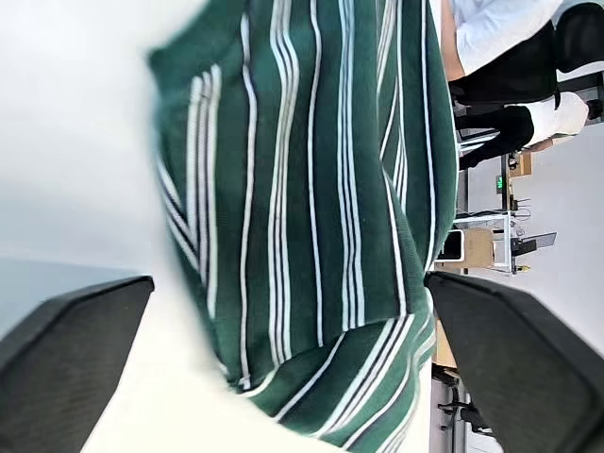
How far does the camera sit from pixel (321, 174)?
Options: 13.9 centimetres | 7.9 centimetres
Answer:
13.9 centimetres
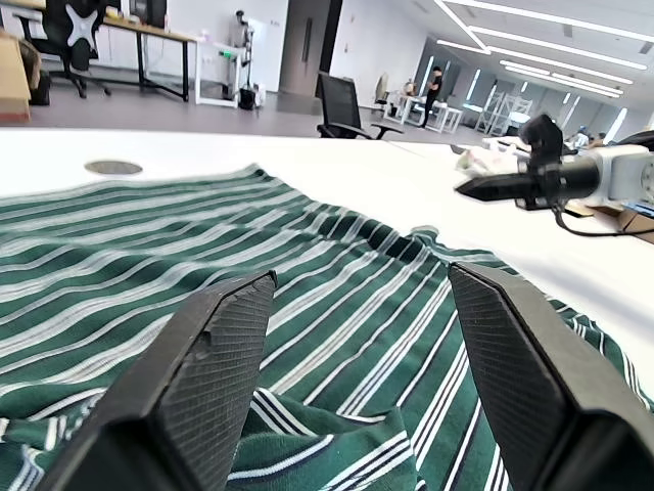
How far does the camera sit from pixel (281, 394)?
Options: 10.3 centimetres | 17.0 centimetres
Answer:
17.0 centimetres
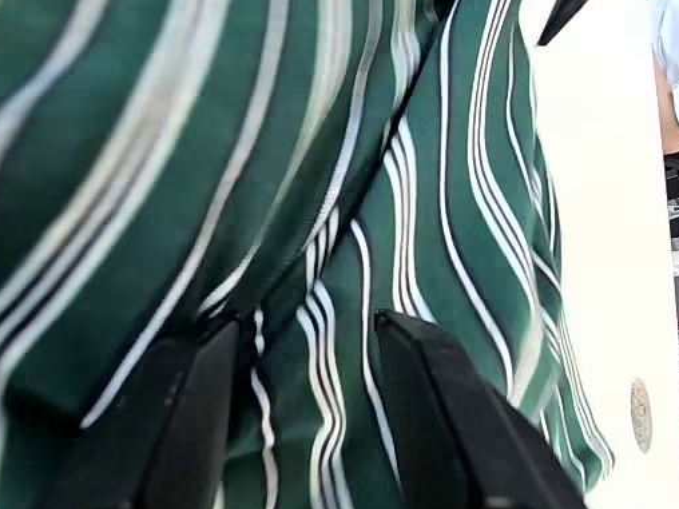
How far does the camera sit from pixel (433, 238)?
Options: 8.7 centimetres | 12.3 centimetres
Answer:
12.3 centimetres
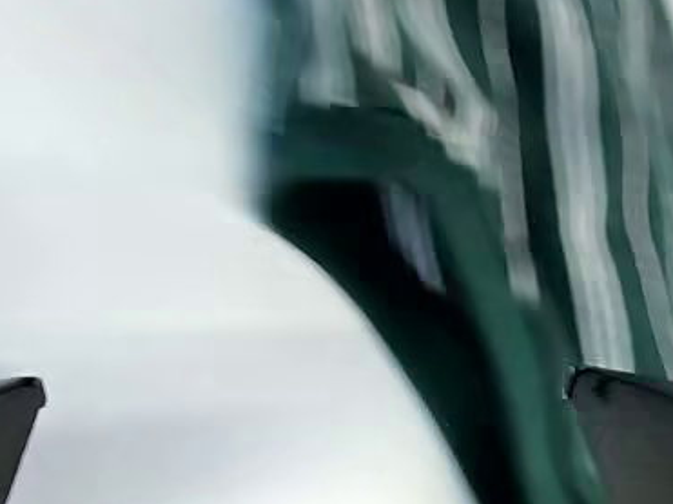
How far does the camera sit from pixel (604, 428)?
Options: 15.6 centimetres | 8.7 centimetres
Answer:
8.7 centimetres
